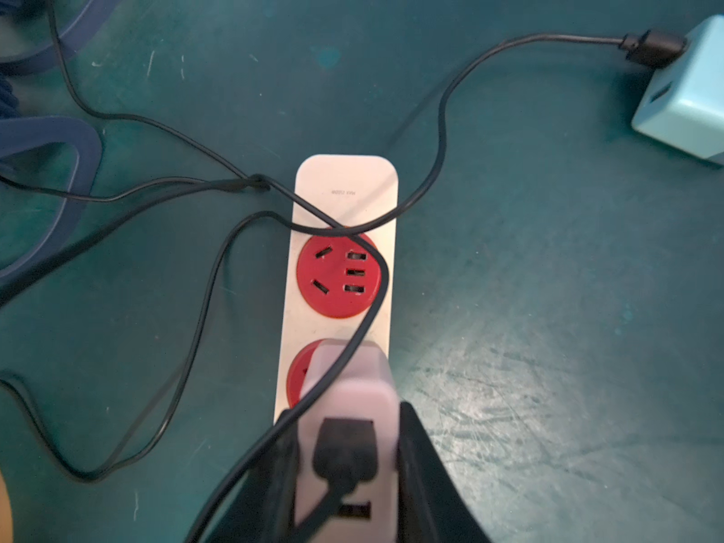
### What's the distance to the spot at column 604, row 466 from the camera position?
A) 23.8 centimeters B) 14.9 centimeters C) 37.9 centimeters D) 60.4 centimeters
B

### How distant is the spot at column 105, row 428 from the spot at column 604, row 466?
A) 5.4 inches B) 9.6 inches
B

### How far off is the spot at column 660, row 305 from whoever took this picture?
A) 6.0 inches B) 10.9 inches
A

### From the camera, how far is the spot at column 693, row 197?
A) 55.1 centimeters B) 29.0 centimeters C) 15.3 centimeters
C

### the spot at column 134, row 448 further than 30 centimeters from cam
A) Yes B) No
B

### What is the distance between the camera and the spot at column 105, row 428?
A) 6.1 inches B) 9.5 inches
A

